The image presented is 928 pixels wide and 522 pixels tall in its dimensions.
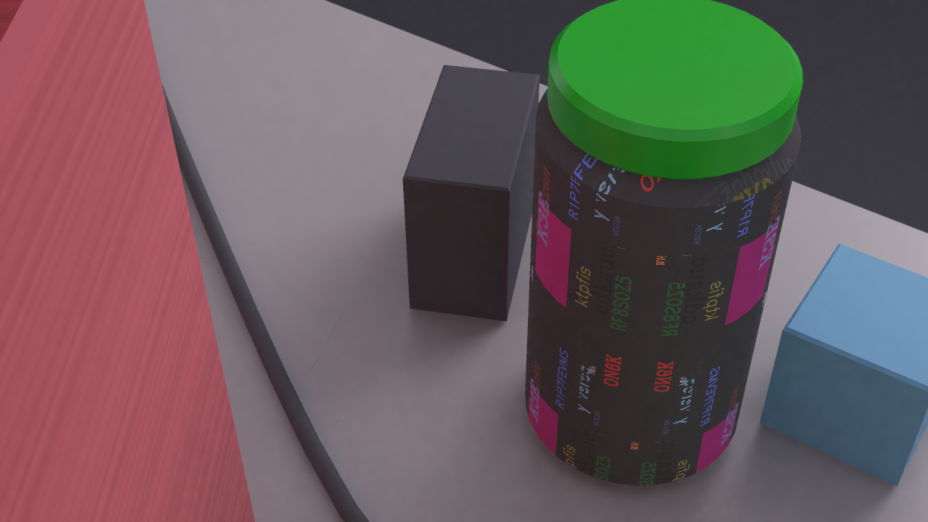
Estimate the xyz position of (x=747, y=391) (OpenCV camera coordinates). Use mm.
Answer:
(93, 43, 407)

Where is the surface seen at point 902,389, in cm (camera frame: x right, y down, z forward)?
(12.5, 3.7, 35.4)

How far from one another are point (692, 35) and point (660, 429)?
0.113m

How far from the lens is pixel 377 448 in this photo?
391 mm

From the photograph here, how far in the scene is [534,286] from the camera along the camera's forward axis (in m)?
0.352

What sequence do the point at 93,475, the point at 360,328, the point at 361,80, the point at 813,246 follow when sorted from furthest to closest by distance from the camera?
1. the point at 361,80
2. the point at 813,246
3. the point at 360,328
4. the point at 93,475

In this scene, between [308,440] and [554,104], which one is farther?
[308,440]

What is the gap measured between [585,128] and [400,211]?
0.185m

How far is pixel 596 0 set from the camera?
1.728 metres

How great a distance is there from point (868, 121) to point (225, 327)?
1.251 m

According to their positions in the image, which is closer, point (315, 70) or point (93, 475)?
point (93, 475)

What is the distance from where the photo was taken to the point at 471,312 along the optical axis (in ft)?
1.412

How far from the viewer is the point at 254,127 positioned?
1.683 feet

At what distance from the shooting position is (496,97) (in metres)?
0.425

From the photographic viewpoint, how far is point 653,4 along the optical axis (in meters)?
0.326

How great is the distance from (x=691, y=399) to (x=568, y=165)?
0.275 feet

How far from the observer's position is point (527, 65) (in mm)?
1614
